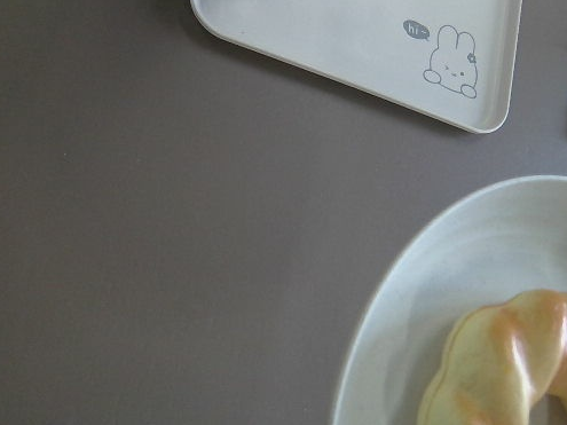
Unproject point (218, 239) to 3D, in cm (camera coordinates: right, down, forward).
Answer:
(-4.9, 2.0, 39.7)

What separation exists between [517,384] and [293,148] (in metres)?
0.288

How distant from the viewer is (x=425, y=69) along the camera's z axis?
0.480m

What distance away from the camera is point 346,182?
44.0 cm

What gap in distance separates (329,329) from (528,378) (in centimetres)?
25.7

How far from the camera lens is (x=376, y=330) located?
181 mm

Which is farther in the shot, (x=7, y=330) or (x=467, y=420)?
(x=7, y=330)

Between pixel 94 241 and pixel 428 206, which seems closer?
pixel 94 241

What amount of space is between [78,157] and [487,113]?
1.187 feet

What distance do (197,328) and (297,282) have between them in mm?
84

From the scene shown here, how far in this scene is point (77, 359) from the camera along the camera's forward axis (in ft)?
1.163

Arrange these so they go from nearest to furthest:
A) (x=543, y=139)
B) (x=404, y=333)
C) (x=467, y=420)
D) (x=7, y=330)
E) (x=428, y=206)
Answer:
1. (x=467, y=420)
2. (x=404, y=333)
3. (x=7, y=330)
4. (x=428, y=206)
5. (x=543, y=139)

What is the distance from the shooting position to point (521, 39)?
52.7 centimetres

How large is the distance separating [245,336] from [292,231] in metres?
0.087

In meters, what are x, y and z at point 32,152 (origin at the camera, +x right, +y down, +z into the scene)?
(-0.168, -0.040, 0.358)

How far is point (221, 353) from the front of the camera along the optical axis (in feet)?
1.275

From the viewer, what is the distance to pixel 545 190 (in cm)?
19.9

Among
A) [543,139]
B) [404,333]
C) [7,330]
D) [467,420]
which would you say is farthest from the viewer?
[543,139]

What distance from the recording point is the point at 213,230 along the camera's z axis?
0.396 m

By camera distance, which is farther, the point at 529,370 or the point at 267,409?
the point at 267,409

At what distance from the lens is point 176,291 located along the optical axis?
382 mm

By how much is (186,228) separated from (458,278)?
235mm

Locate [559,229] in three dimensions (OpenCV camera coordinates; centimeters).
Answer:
(10.8, 0.7, 20.9)
